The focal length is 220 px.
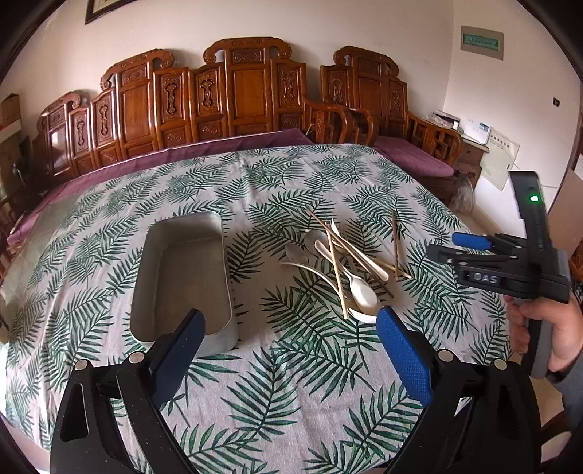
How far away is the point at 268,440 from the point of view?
0.161m

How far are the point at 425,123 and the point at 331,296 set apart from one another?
1516mm

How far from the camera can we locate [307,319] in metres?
0.270

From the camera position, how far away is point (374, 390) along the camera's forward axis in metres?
0.201

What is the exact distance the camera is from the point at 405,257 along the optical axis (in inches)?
13.91

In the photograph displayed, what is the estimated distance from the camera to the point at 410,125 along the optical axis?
1298 millimetres

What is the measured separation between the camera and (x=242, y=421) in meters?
0.174

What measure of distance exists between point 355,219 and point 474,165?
1612mm

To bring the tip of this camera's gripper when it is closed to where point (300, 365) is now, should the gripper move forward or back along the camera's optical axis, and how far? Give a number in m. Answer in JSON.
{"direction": "forward", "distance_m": 0.095}

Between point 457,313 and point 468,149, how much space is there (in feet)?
4.957

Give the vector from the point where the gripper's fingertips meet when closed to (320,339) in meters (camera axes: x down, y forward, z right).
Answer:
(0.073, 0.119, 0.035)

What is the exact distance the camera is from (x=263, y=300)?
0.286 metres

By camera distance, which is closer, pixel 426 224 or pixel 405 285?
pixel 405 285

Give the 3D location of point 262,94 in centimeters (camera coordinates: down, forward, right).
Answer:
(-89.7, 108.4, -16.8)

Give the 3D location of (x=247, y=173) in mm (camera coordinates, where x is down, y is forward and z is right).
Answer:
(-191, 547, -112)

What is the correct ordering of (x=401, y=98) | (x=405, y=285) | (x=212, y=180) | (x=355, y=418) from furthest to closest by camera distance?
(x=401, y=98) → (x=212, y=180) → (x=405, y=285) → (x=355, y=418)

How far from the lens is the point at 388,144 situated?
3.707 ft

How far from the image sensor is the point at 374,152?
0.739 metres

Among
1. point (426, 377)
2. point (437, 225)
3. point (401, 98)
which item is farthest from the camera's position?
point (401, 98)

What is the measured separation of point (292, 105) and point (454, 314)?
133.2cm

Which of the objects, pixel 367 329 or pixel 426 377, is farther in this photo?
pixel 367 329

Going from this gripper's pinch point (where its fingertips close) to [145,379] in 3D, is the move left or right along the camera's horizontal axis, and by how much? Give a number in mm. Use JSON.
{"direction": "left", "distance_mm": 54}

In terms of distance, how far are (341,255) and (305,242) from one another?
0.206 ft

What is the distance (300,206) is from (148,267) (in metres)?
0.303

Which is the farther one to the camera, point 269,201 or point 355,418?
point 269,201

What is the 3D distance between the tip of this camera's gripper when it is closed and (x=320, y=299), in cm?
16.8

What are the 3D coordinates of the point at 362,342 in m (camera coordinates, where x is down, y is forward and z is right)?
(0.115, 0.246, 0.087)
